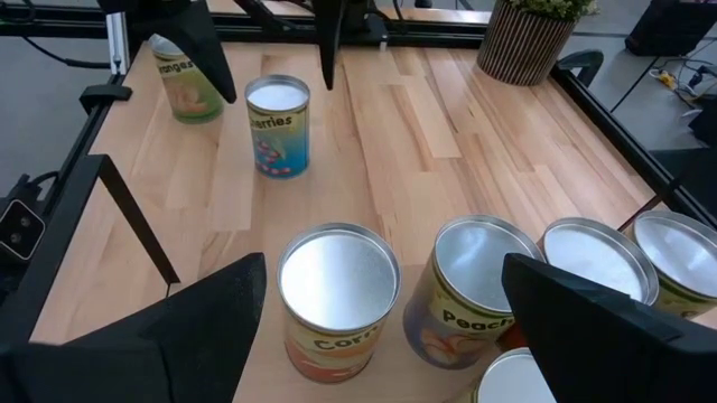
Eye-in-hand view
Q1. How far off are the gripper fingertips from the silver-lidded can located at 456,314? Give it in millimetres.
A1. 123 millimeters.

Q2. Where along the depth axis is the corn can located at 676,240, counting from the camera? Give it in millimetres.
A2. 241 millimeters.

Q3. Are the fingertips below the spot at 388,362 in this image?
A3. No.

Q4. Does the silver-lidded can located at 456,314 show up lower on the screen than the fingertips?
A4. Yes.

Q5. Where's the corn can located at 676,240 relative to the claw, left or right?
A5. Right.

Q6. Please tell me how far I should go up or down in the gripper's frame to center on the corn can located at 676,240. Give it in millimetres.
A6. Down by 52 millimeters.

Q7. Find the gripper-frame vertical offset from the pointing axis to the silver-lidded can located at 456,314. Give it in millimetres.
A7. Down by 80 millimeters.

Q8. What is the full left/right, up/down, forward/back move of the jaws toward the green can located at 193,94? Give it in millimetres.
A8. Left by 215 millimeters, up by 25 millimeters and forward by 376 millimeters.

